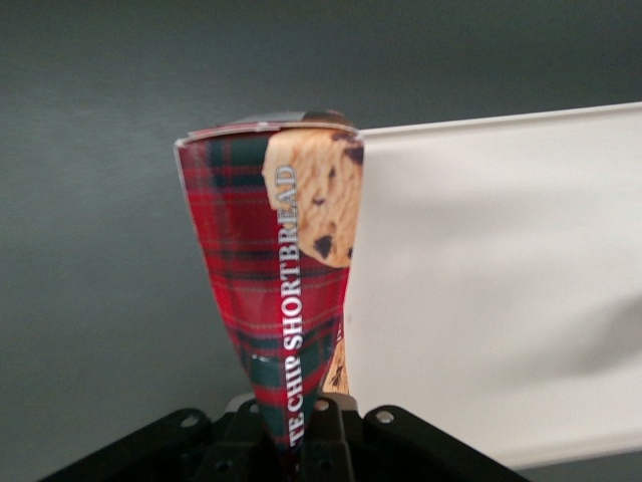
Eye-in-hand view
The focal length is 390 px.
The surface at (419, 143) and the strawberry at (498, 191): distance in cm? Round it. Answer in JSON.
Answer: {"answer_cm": null}
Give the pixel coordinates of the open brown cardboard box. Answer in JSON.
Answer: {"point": null}
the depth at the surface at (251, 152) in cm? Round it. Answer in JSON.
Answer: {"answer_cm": 8}
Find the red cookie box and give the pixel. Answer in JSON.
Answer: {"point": [283, 281]}
